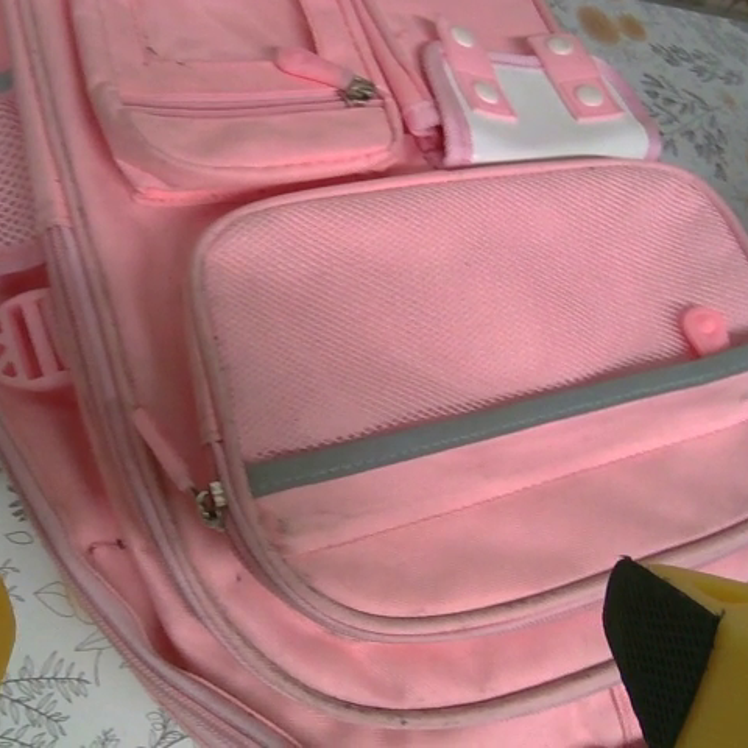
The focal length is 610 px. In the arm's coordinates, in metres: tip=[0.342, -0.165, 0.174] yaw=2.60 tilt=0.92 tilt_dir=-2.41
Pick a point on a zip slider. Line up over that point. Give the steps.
Zip slider: pixel (301, 63)
Where the gripper would land: (204, 616)
Error right in the picture ~ 0.024 m
Error up in the picture ~ 0.201 m
Picture right, in the arm's axes = (cos(yaw), sin(yaw)) = (cos(2.60), sin(2.60)) = (-0.857, 0.516)
Picture up, in the arm's axes = (-sin(yaw), cos(yaw)) = (-0.516, -0.857)
Move = error right * picture right + error up * picture up = 0.024 * (-0.857, 0.516) + 0.201 * (-0.516, -0.857) = (-0.124, -0.160) m
Target = tip + move = (0.342, -0.165) + (-0.124, -0.160) = (0.218, -0.325) m
Length of the move = sqrt((-0.124)**2 + (-0.160)**2) = 0.202 m
Lined up before moving (within 0.02 m)? 0.202 >= 0.02, so no
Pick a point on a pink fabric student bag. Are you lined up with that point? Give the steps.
Pink fabric student bag: pixel (343, 401)
Where the gripper would land: (204, 616)
Error right in the picture ~ 0.036 m
Error up in the picture ~ 0.061 m
Picture right, in the arm's axes = (cos(yaw), sin(yaw)) = (cos(2.60), sin(2.60)) = (-0.857, 0.516)
Picture up, in the arm's axes = (-sin(yaw), cos(yaw)) = (-0.516, -0.857)
Move = error right * picture right + error up * picture up = 0.036 * (-0.857, 0.516) + 0.061 * (-0.516, -0.857) = (-0.062, -0.034) m
Target = tip + move = (0.342, -0.165) + (-0.062, -0.034) = (0.280, -0.199) m
Length of the move = sqrt((-0.062)**2 + (-0.034)**2) = 0.071 m
Lined up (within 0.02 m)? 0.071 >= 0.02, so no
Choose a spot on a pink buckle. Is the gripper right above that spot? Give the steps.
Pink buckle: pixel (568, 63)
Where the gripper would land: (204, 616)
Error right in the picture ~ 0.155 m
Error up in the picture ~ 0.244 m
Picture right, in the arm's axes = (cos(yaw), sin(yaw)) = (cos(2.60), sin(2.60)) = (-0.857, 0.516)
Picture up, in the arm's axes = (-sin(yaw), cos(yaw)) = (-0.516, -0.857)
Move = error right * picture right + error up * picture up = 0.155 * (-0.857, 0.516) + 0.244 * (-0.516, -0.857) = (-0.259, -0.129) m
Target = tip + move = (0.342, -0.165) + (-0.259, -0.129) = (0.083, -0.294) m
Length of the move = sqrt((-0.259)**2 + (-0.129)**2) = 0.289 m
Lined up (within 0.02 m)? 0.289 >= 0.02, so no
